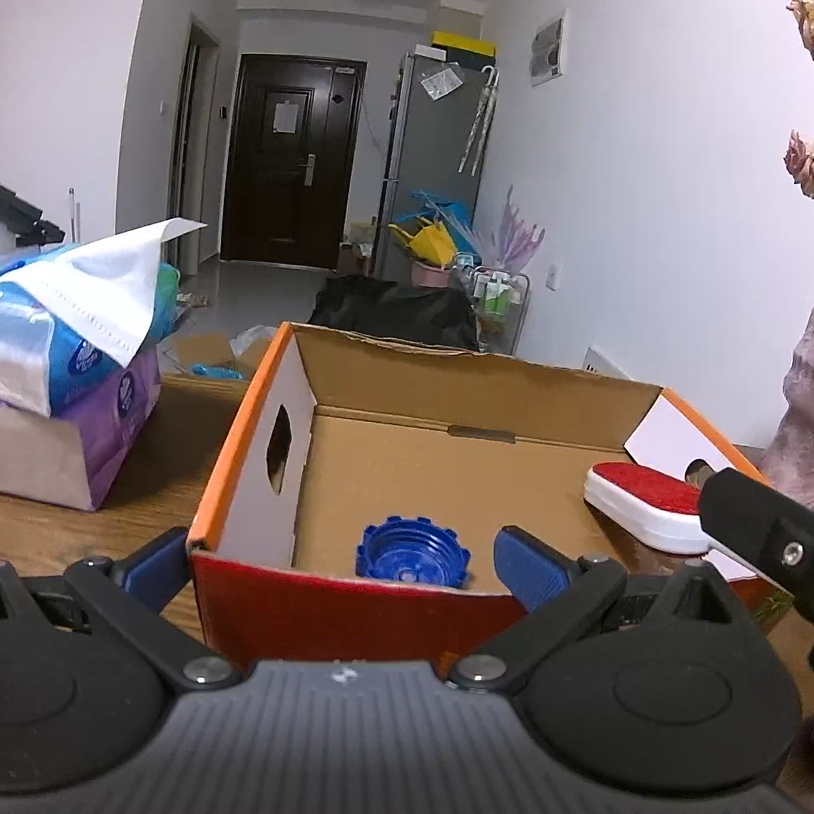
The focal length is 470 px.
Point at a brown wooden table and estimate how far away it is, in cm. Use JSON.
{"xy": [4, 533], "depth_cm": 20.2}
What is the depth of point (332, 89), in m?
3.564
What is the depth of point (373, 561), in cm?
21.6
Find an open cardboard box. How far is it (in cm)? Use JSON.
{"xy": [248, 451], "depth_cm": 19.3}
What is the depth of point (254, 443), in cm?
20.2
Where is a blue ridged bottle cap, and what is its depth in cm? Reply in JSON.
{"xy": [414, 553], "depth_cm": 22.0}
